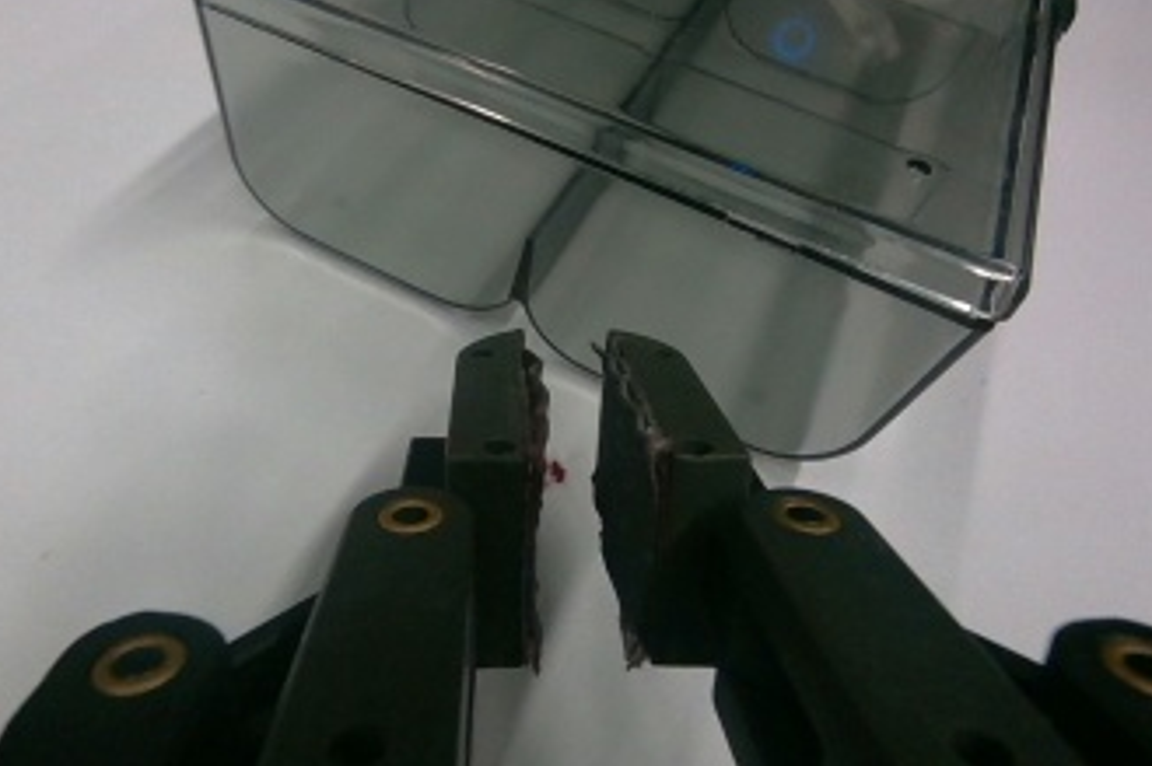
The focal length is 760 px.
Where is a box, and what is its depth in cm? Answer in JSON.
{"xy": [691, 148], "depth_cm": 10.1}
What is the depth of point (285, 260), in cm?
14.8
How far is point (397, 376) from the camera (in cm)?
13.5
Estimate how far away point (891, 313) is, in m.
0.098
